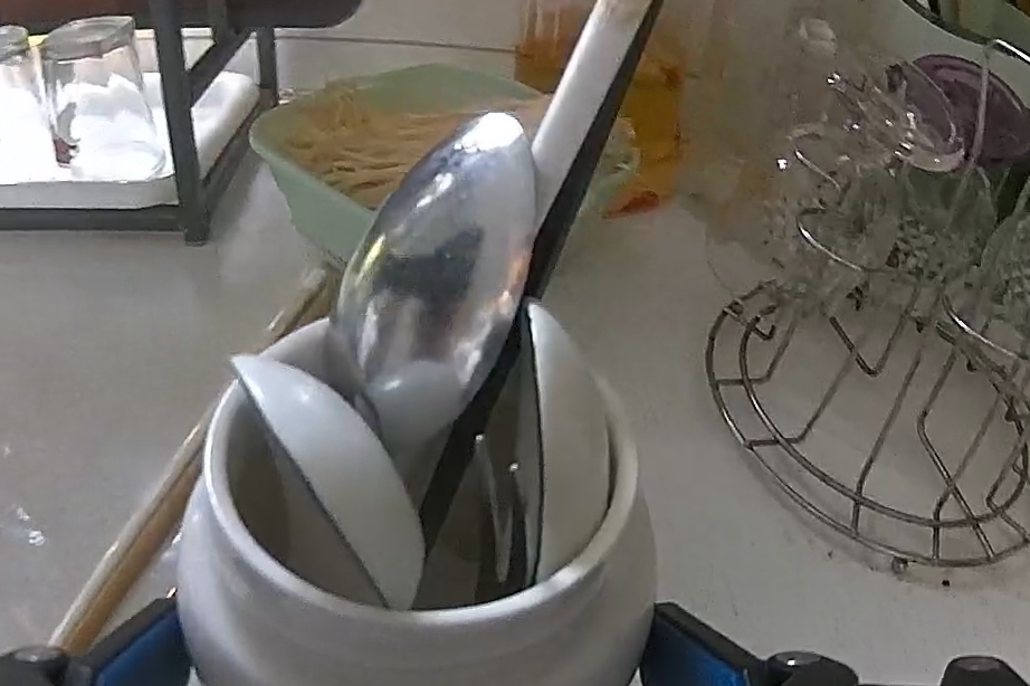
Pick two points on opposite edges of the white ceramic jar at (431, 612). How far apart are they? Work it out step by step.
Real size ≈ 6.5 cm
Opposite edges: (180, 612), (650, 613)
Size in the image = √((650 - 180)² + (613 - 612)²) = 470 px
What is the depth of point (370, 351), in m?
0.111
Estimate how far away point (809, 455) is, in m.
0.293
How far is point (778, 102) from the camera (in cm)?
38.0
